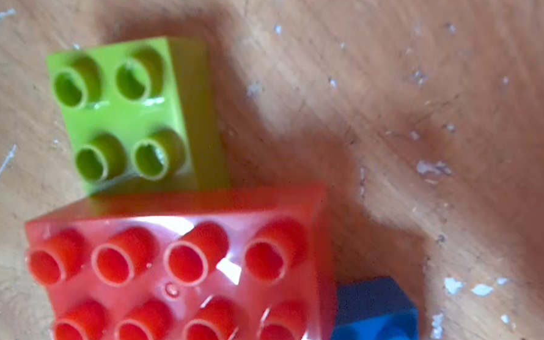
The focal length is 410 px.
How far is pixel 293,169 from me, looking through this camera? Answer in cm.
11.7 cm
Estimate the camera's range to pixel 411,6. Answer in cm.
9.9 cm
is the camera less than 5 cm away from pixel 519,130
no
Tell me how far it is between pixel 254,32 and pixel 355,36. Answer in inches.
1.0 in
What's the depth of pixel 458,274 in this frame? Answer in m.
0.107 m
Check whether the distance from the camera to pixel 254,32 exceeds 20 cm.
no
